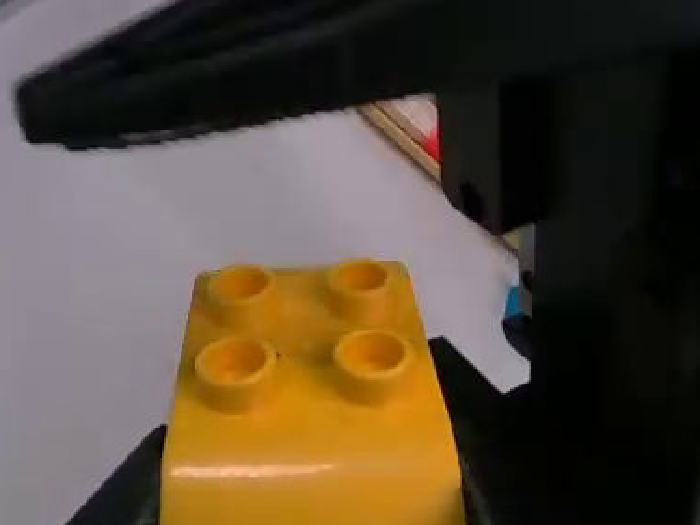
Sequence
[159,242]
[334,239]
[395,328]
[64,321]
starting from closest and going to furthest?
[395,328] < [64,321] < [159,242] < [334,239]

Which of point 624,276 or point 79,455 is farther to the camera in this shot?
point 79,455

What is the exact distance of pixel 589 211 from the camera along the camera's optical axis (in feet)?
0.407

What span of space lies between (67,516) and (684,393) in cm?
25.1

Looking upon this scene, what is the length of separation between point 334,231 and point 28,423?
0.201 meters

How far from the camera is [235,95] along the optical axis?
0.228 feet

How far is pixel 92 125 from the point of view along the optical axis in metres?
0.071

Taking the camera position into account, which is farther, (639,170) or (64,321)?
(64,321)

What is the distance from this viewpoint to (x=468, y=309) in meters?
0.470

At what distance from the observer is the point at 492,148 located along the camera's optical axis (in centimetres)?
12.9

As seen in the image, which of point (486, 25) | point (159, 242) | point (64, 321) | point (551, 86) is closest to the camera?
point (486, 25)

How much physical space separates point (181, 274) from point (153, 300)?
2.1 centimetres

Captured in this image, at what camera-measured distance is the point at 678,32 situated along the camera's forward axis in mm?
73

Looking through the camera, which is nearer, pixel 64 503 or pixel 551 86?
pixel 551 86

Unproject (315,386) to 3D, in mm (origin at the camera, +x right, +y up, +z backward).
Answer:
(-4, -15, -89)

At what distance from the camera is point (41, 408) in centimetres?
29.7

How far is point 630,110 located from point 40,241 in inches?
11.11

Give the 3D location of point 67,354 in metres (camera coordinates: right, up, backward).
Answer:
(-0.121, -0.039, -0.311)

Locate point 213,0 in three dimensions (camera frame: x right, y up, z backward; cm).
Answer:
(-1.7, 3.2, -8.8)

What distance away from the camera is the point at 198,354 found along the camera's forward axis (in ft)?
0.291

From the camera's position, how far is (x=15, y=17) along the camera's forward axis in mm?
363

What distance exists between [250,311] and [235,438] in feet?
0.073

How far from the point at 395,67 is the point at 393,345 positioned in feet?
0.120
